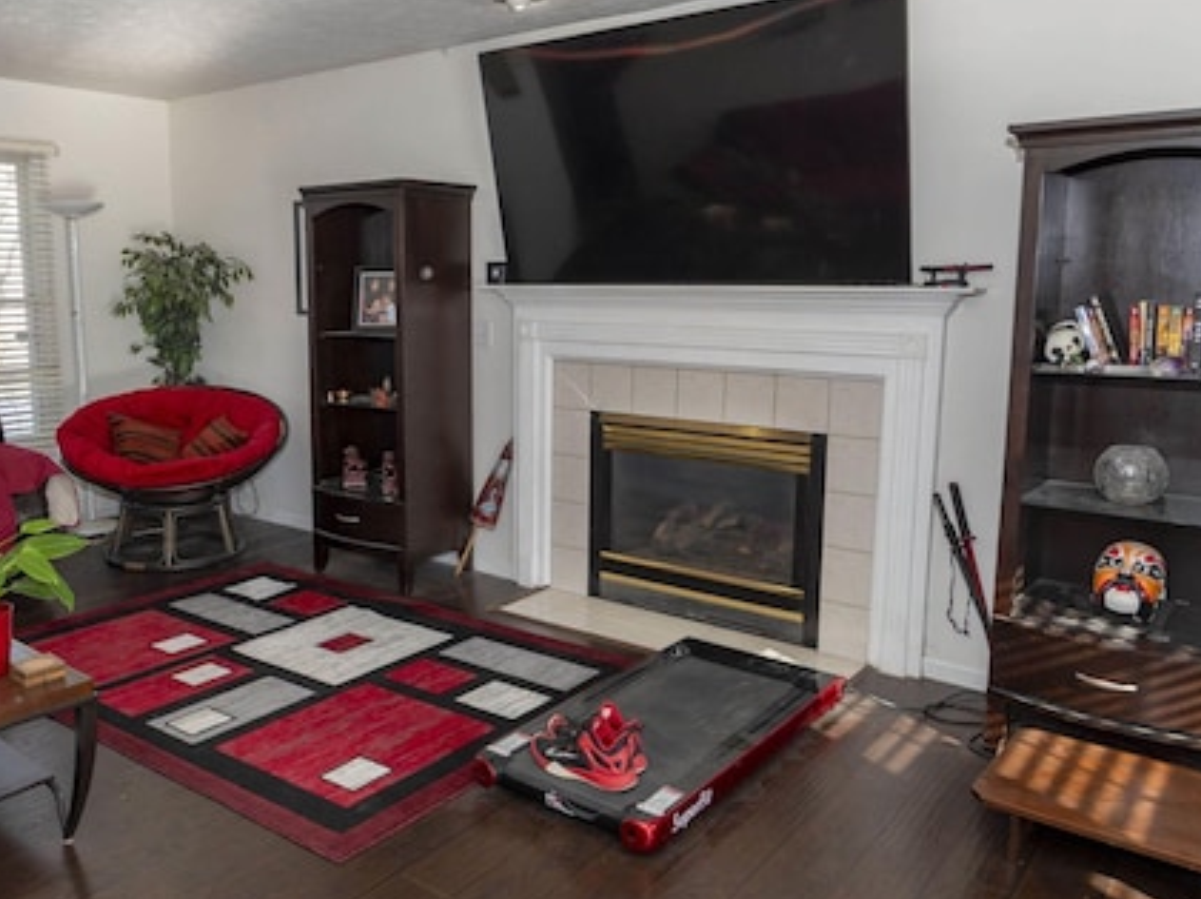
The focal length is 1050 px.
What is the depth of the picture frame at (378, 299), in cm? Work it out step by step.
Endpoints: (375, 269), (375, 329)
Real span ≈ 28.9 cm
Apparent span = 329 − 269 = 60 px
Depth = focal length × real span ÷ apparent span = 1050 × 28.9 ÷ 60 = 505.8 cm
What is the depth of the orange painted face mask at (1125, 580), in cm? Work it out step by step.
Endpoints: (1129, 539), (1129, 619)
Real span ≈ 22.5 cm
Apparent span = 619 − 539 = 80 px
Depth = focal length × real span ÷ apparent span = 1050 × 22.5 ÷ 80 = 295.3 cm
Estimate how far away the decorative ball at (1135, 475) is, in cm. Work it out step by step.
Endpoints: (1092, 475), (1169, 475)
Real span ≈ 21.4 cm
Apparent span = 1169 − 1092 = 77 px
Depth = focal length × real span ÷ apparent span = 1050 × 21.4 ÷ 77 = 291.8 cm
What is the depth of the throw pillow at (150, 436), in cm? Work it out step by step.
Endpoints: (110, 432), (181, 453)
Real span ≈ 37.7 cm
Apparent span = √((181 − 110)² + (453 − 432)²) = 74 px
Depth = focal length × real span ÷ apparent span = 1050 × 37.7 ÷ 74 = 534.9 cm
